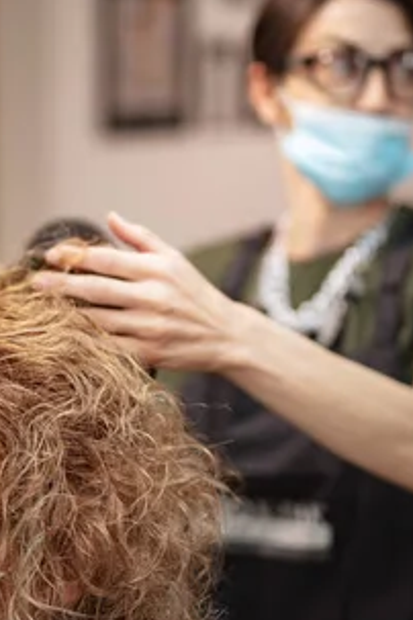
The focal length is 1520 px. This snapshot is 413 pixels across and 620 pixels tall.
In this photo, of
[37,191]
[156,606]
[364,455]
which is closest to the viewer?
[156,606]

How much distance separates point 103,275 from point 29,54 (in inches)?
125

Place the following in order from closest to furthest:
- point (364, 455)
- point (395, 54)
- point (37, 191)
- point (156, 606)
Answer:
point (156, 606), point (364, 455), point (395, 54), point (37, 191)

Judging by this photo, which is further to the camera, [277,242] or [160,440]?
[277,242]

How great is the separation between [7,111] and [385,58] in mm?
2842

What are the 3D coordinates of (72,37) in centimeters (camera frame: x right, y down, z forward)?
(-39, -80, 445)

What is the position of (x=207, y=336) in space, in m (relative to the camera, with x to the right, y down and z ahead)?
(0.00, 0.02, 1.41)

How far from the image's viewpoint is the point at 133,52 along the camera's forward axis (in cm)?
464

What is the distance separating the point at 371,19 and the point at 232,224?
3.24 meters

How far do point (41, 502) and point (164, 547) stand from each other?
0.39 feet

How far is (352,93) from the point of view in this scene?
1.83 metres

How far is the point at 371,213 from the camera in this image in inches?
74.8

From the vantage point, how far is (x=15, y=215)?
4520 mm

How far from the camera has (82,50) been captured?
4487 mm

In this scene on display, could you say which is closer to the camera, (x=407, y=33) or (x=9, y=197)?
(x=407, y=33)

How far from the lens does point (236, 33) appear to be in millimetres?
5012

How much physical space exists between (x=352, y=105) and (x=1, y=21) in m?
2.84

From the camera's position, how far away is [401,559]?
1763 millimetres

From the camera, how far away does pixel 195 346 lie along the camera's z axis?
1.40 meters

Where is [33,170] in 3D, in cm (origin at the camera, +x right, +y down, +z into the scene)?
(-51, -41, 446)

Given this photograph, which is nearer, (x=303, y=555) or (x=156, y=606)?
(x=156, y=606)

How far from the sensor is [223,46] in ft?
16.3

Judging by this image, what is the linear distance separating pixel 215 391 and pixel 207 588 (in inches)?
19.5
